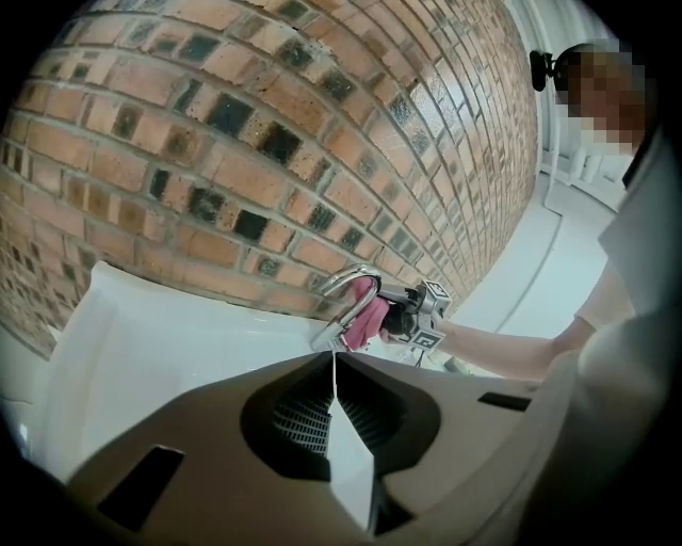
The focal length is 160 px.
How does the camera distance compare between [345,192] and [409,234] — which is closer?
[345,192]

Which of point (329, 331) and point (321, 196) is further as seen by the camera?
point (329, 331)

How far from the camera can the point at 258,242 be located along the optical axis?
24.7cm

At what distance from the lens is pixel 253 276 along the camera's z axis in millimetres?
277

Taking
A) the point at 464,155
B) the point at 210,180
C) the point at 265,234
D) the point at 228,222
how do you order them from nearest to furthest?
1. the point at 210,180
2. the point at 228,222
3. the point at 265,234
4. the point at 464,155

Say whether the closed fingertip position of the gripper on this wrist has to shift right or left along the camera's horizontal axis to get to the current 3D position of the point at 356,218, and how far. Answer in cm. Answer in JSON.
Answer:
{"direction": "right", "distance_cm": 2.6}

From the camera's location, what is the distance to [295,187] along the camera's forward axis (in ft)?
0.73

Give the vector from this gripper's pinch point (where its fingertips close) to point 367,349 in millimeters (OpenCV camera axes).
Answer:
(93, 233, 426)

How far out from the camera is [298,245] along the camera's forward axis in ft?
0.93

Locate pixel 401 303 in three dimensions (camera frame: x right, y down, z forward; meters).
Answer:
(0.136, 0.074, 0.334)

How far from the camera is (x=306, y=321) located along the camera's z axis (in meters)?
0.40

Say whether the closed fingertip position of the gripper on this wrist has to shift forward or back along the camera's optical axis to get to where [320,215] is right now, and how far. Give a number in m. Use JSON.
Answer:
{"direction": "forward", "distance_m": 0.157}

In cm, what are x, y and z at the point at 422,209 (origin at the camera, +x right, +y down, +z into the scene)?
(20.7, -14.9, 35.8)

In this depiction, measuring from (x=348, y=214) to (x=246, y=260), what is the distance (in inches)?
7.90

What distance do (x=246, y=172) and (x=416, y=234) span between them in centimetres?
39.9

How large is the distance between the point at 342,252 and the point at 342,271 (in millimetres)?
94

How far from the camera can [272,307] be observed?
33.8 centimetres

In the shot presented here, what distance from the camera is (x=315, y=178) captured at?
22.7cm

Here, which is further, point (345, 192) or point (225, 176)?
point (345, 192)

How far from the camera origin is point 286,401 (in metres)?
0.06

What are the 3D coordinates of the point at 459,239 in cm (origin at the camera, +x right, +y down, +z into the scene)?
(47.2, -11.8, 53.4)

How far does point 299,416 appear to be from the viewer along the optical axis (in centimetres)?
6.9

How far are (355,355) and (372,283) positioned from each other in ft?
0.72

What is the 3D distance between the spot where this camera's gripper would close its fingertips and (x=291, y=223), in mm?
212

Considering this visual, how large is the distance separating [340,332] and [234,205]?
0.33 metres

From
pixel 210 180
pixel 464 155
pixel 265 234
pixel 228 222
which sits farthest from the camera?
pixel 464 155

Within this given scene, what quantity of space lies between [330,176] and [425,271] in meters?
0.48
